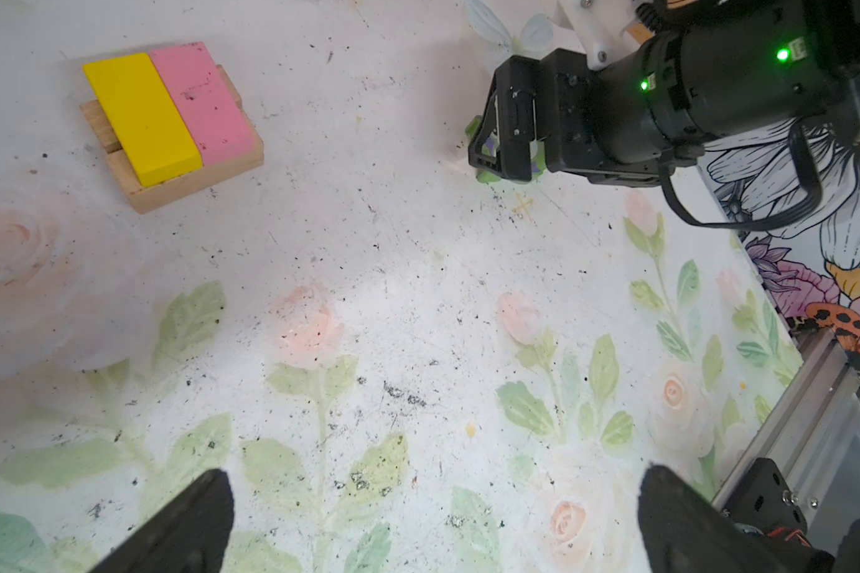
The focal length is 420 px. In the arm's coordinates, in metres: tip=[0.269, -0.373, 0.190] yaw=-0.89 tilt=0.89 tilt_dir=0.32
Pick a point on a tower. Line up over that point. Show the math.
Tower: pixel (160, 122)
Going straight down, the gripper lands at: (316, 450)
Error right in the picture: about -0.098 m
Error up in the picture: about 0.152 m
Picture right, in the arm's axes = (cos(yaw), sin(yaw)) = (cos(-0.89), sin(-0.89)) = (0.629, -0.777)
Picture up, in the arm's axes = (-sin(yaw), cos(yaw)) = (0.777, 0.629)
Move = error right * picture right + error up * picture up = -0.098 * (0.629, -0.777) + 0.152 * (0.777, 0.629) = (0.056, 0.172) m
New position = tip + move = (0.269, -0.373) + (0.056, 0.172) = (0.325, -0.201) m
Length of the move = sqrt(0.056^2 + 0.172^2) = 0.181 m
Lined up already (within 0.02 m)? 0.181 >= 0.02, so no
